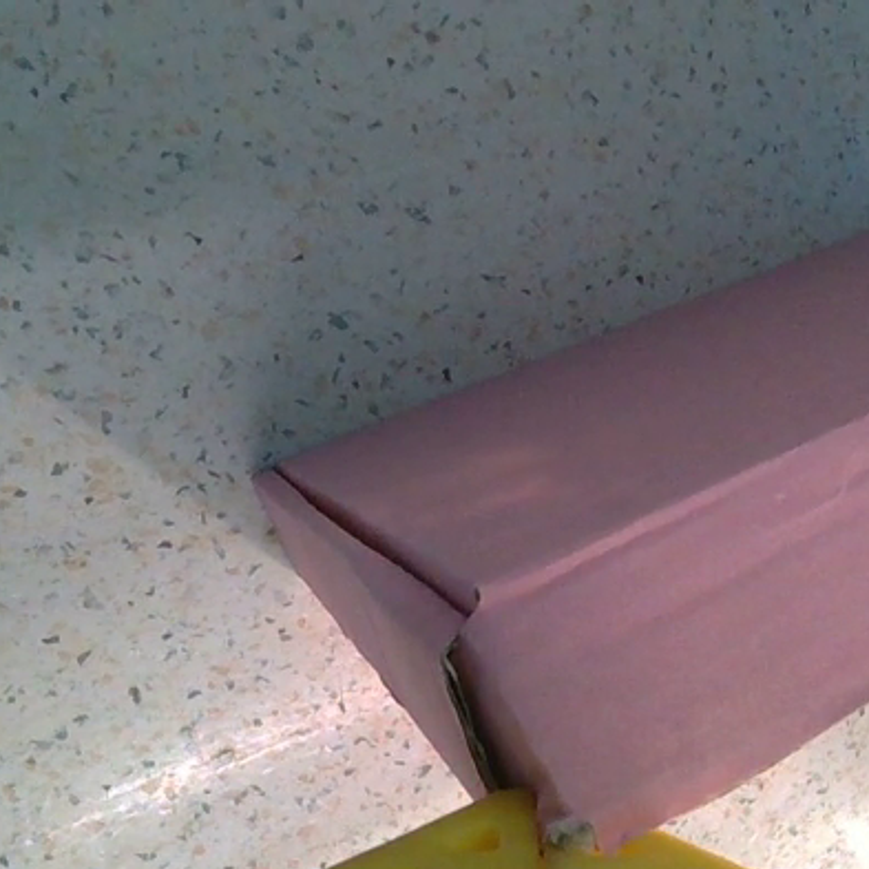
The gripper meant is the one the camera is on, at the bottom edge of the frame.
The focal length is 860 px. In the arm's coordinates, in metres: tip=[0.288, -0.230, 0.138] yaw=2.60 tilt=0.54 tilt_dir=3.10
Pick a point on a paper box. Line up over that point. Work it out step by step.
Paper box: pixel (633, 562)
Spot straight below the gripper: (298, 576)
Error right in the picture ≈ 0.011 m
Error up in the picture ≈ 0.030 m
Picture right, in the arm's axes = (cos(yaw), sin(yaw)) = (cos(2.60), sin(2.60)) = (-0.857, 0.516)
Picture up, in the arm's axes = (-sin(yaw), cos(yaw)) = (-0.516, -0.857)
Move = error right · picture right + error up · picture up = 0.011 · (-0.857, 0.516) + 0.030 · (-0.516, -0.857) = (-0.025, -0.020) m
Target = tip + move = (0.288, -0.230) + (-0.025, -0.020) = (0.263, -0.250) m
Length of the move = √((-0.025)² + (-0.020)²) = 0.032 m
Lined up already (within 0.02 m)? 0.032 ≥ 0.02, so no
